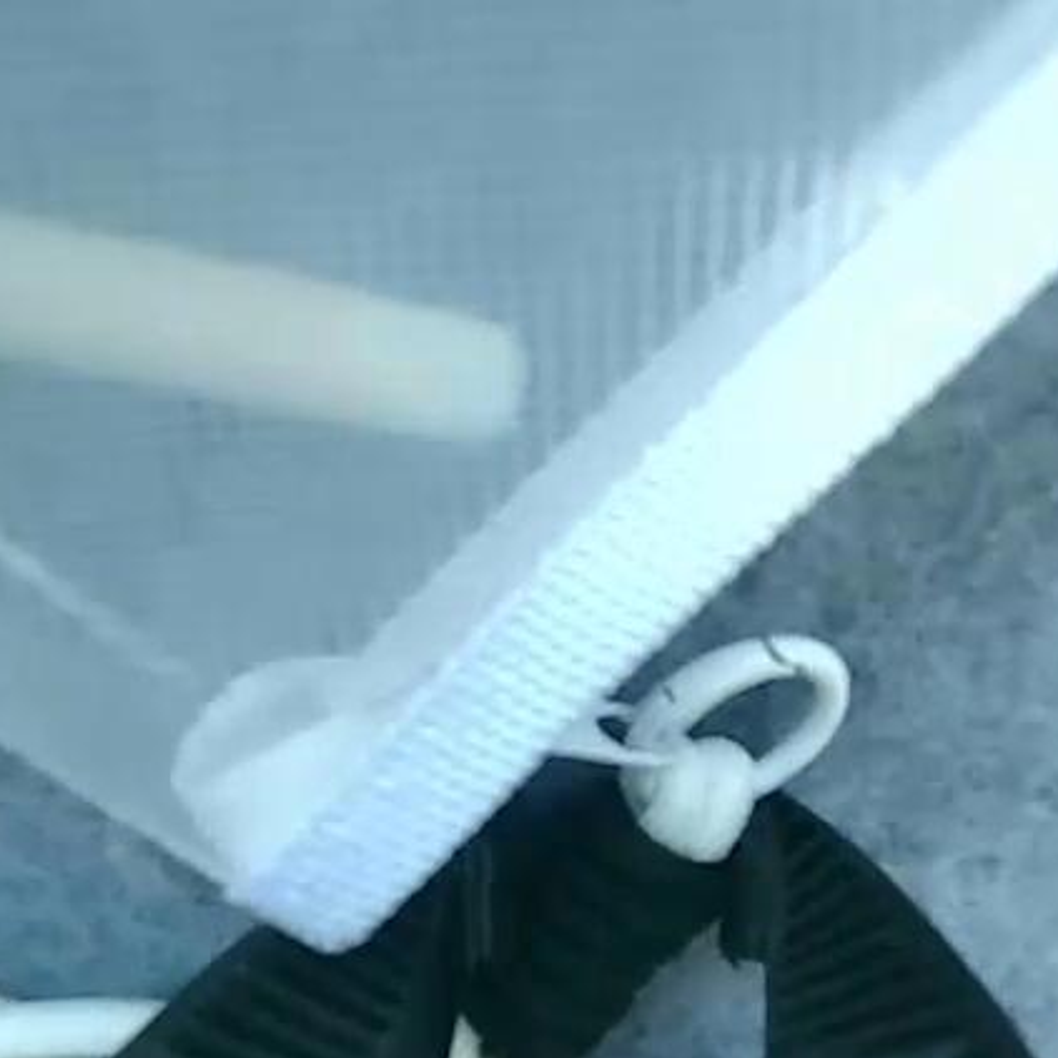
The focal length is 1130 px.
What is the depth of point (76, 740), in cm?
12.0
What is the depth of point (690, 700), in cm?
11.3
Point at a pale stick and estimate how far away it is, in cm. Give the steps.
Position in the image: (146, 317)
Endpoints: (121, 379), (153, 242)
Apparent span = sqrt((153 - 121)^2 + (379 - 242)^2) = 141 px
True span: about 1.3 cm
Depth = focal length * true span / apparent span = 1130 * 1.3 / 141 = 10.4 cm
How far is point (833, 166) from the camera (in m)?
0.099
